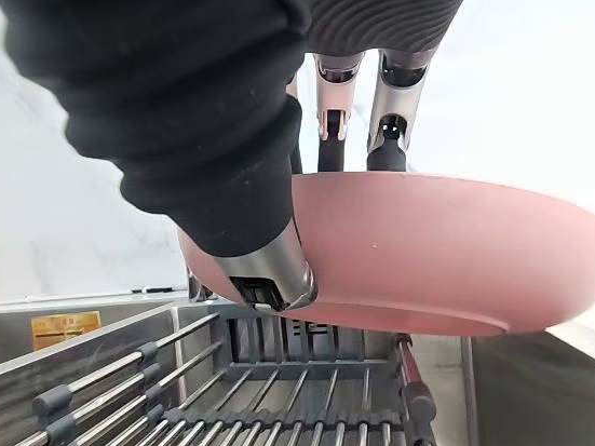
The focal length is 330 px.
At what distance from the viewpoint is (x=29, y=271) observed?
54.5 centimetres

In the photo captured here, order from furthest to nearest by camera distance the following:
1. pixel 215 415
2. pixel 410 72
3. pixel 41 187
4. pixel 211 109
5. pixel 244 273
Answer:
1. pixel 41 187
2. pixel 215 415
3. pixel 410 72
4. pixel 244 273
5. pixel 211 109

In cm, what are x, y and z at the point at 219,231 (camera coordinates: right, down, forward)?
(-1.6, 0.2, 6.8)

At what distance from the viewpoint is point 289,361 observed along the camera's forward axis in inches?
13.98

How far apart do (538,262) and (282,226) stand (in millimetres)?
79

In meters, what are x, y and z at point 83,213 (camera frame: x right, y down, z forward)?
(-0.349, -0.015, 0.527)

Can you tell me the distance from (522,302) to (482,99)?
0.46 meters

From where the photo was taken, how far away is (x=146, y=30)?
39 millimetres

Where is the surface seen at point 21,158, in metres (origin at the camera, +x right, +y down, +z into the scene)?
(-0.465, -0.109, 0.542)

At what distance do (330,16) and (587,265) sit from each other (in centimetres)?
10.8

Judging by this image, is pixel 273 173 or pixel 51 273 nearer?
pixel 273 173

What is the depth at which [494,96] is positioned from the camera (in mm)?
472

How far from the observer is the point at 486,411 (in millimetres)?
285

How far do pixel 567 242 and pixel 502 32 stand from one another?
49.5 cm

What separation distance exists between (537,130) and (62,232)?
29.43 inches

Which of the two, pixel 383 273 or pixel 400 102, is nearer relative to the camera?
pixel 383 273

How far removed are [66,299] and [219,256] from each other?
584 millimetres

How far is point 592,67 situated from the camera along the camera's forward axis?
1.481ft

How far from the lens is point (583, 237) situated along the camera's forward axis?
0.332 feet

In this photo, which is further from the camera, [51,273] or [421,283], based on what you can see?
[51,273]

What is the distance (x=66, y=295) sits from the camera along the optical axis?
53.4 cm

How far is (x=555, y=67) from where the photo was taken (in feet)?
1.51

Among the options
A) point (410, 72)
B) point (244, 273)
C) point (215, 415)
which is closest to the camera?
point (244, 273)
